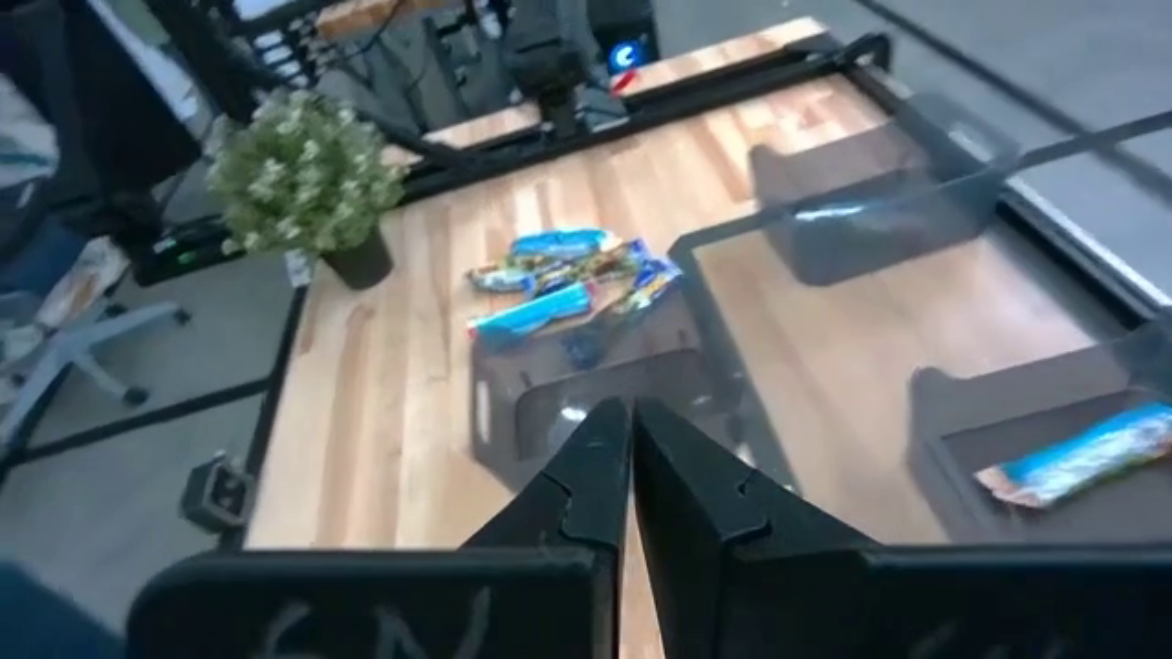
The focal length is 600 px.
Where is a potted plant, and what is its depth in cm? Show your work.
Position in the image: (306, 189)
Edge pixels: (213, 154), (390, 208)
Size in the image = sqrt((390 - 213)**2 + (208 - 154)**2) = 185 px
Actual size ~ 17.4 cm
Distance from the camera = focal length * actual size / size in the image = 600 * 17.4 / 185 = 56.4 cm
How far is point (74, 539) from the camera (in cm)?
163.5
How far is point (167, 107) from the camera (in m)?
2.95
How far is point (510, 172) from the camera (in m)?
0.80
